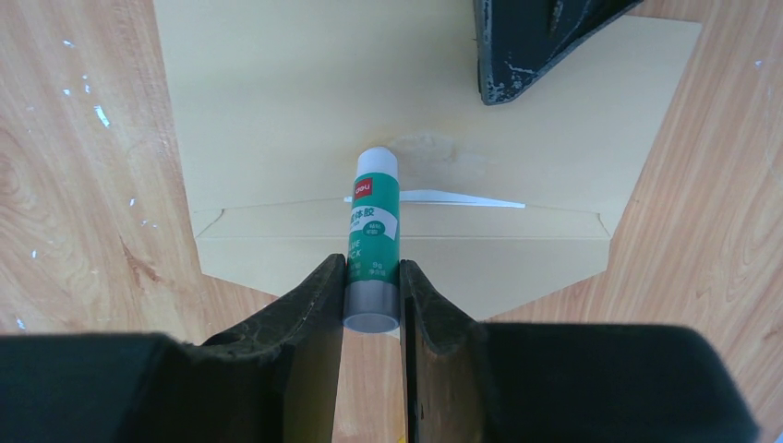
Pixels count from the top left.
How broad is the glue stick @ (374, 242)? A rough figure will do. Something like 18 mm.
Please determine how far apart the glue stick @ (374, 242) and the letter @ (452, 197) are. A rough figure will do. 69 mm or so.
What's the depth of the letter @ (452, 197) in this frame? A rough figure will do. About 194 mm.
